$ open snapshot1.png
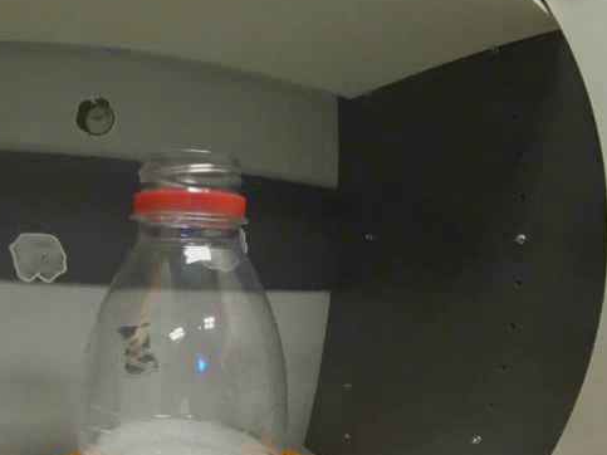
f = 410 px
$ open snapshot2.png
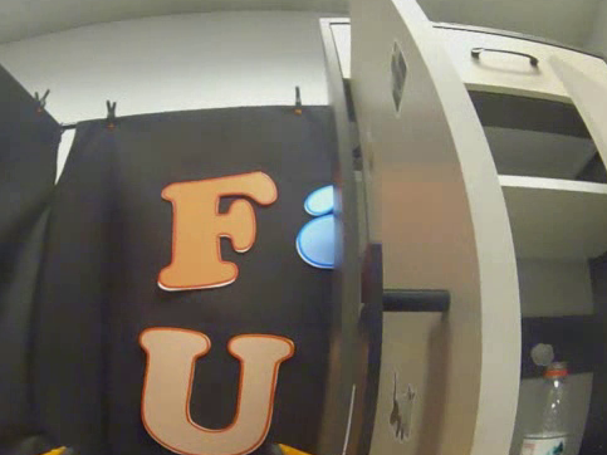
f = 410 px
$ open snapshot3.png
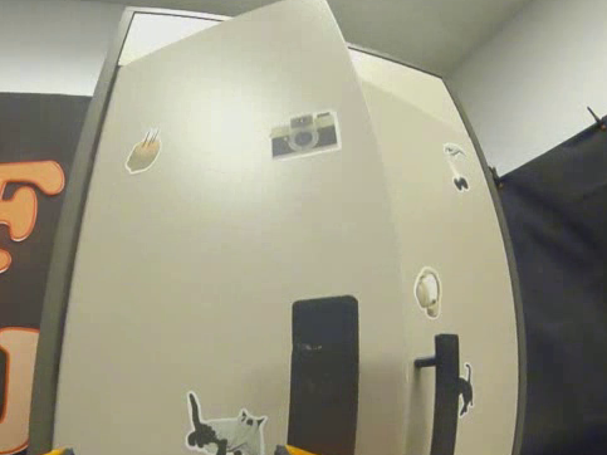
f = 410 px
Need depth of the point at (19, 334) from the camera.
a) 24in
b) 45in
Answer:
a
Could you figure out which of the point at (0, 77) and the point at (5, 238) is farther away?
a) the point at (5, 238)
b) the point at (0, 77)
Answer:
b
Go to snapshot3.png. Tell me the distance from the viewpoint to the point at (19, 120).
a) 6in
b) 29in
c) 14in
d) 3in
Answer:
b
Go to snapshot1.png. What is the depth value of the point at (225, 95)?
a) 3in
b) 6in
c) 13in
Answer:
c
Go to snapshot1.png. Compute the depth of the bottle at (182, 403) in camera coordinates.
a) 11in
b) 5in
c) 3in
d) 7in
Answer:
c
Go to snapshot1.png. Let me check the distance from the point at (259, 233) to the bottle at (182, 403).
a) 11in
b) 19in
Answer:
a
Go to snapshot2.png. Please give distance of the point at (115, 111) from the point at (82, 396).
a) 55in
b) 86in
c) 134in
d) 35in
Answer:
d
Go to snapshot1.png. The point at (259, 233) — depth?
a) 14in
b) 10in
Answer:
a
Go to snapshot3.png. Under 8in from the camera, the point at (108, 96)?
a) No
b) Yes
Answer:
a
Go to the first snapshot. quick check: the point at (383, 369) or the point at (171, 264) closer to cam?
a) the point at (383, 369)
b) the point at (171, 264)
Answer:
b
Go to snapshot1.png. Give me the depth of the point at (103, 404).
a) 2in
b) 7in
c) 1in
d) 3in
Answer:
d
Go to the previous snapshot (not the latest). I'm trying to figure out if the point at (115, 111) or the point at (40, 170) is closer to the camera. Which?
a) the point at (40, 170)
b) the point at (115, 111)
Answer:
a
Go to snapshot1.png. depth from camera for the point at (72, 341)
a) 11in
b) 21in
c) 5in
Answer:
a
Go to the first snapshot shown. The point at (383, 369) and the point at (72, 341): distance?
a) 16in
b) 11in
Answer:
b
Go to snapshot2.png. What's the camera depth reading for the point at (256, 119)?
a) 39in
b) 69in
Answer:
a
